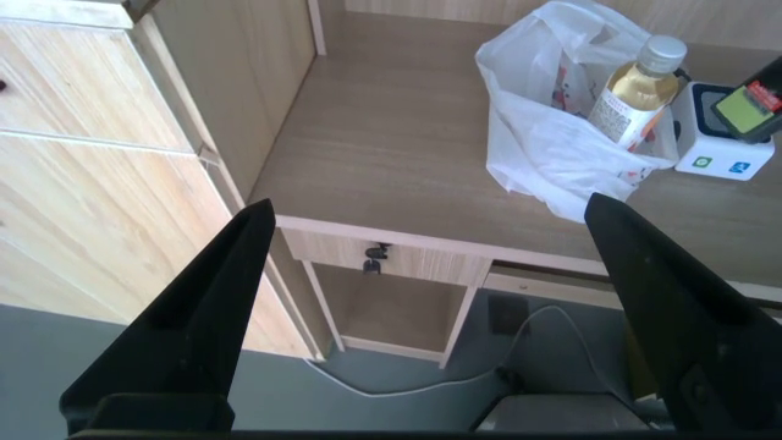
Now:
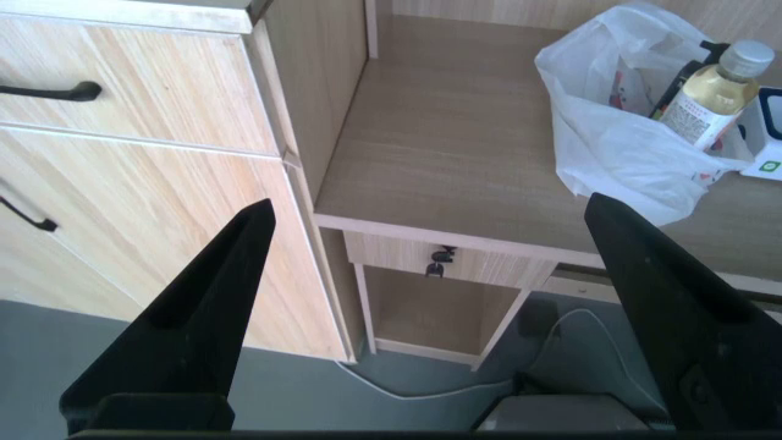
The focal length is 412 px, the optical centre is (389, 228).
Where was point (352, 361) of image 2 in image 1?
[320, 358]
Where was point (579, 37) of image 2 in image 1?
[520, 33]
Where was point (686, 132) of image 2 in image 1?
[611, 128]
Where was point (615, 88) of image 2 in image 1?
[558, 84]
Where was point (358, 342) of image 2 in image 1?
[326, 340]
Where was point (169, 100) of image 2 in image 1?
[74, 97]
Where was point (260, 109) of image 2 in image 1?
[164, 105]
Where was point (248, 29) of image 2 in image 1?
[129, 24]
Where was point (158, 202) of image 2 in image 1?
[91, 199]
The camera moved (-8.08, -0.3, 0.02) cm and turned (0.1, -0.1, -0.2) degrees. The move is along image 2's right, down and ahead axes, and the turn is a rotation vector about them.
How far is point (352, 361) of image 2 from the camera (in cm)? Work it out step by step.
Match in image 1: (320, 358)
Lens distortion: small
Without the rotation = (320, 358) rotated by (-0.1, 0.1, 0.2) degrees = (320, 359)
Shift in x = 320 - 352 = -32 px
Pixels from centre = 320 - 389 = -69 px
Depth = (focal length * move right - pixels from centre * move ahead) / shift = (412 * (-8.08) - (-69) * 0.02) / (-32) = (-3328.96 - (-1.38)) / (-32) = -3327.58 / (-32) = 104.0 cm
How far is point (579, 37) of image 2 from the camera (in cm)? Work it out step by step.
Match in image 1: (520, 33)
Lens distortion: small
Without the rotation = (520, 33) rotated by (-0.1, 0.1, 0.2) degrees = (521, 34)
Shift in x = 521 - 579 = -58 px
Pixels from centre = 521 - 389 = 132 px
Depth = (focal length * move right - pixels from centre * move ahead) / shift = (412 * (-8.08) - 132 * 0.02) / (-58) = (-3328.96 - 2.64) / (-58) = -3331.6 / (-58) = 57.4 cm
